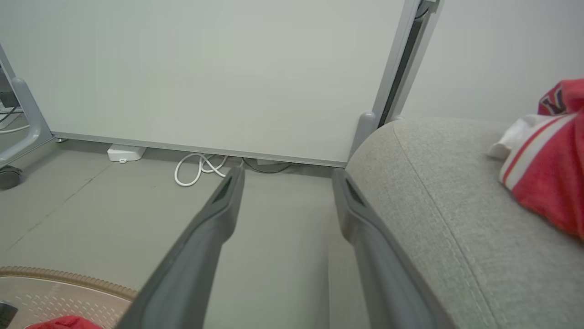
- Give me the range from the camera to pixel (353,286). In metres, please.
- 0.226 metres
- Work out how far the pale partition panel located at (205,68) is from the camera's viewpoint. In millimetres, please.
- 530 millimetres
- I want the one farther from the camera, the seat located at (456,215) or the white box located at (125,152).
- the white box
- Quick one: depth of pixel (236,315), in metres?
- 0.391 metres
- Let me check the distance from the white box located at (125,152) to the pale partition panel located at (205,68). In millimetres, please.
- 400 millimetres
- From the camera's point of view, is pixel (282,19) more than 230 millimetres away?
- yep
